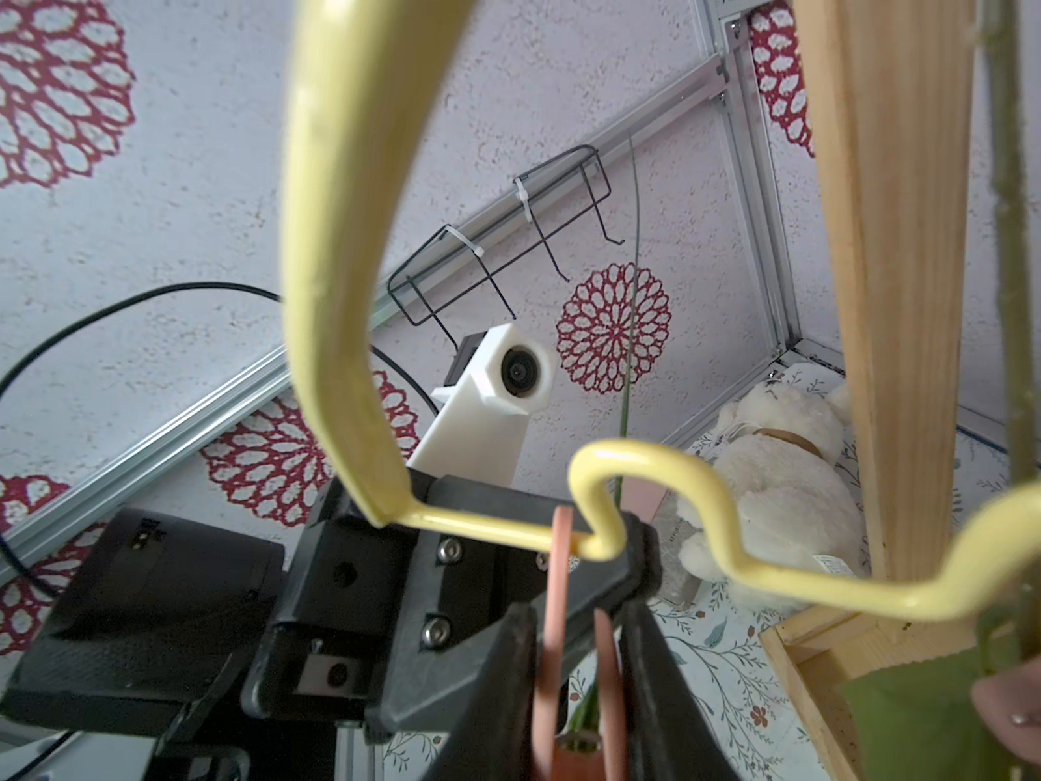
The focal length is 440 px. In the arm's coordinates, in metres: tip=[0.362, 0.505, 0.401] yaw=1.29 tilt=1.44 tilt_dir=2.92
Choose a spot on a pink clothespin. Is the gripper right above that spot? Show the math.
Pink clothespin: at (556, 574)
Spot straight below the gripper: (580, 631)
Gap right in the picture ≈ 0.003 m
Gap up in the picture ≈ 0.003 m
Picture right, in the arm's axes = (cos(yaw), sin(yaw)) = (cos(1.29), sin(1.29)) = (0.277, 0.961)
Picture up, in the arm's axes = (-sin(yaw), cos(yaw)) = (-0.961, 0.277)
Move = gap right * picture right + gap up * picture up = 0.003 * (0.277, 0.961) + 0.003 * (-0.961, 0.277) = (-0.002, 0.004) m
Target = tip + move = (0.362, 0.505) + (-0.002, 0.004) = (0.360, 0.509) m
Length of the move = sqrt((-0.002)^2 + 0.004^2) = 0.004 m
Lined up (within 0.02 m)? 0.004 < 0.02, so yes
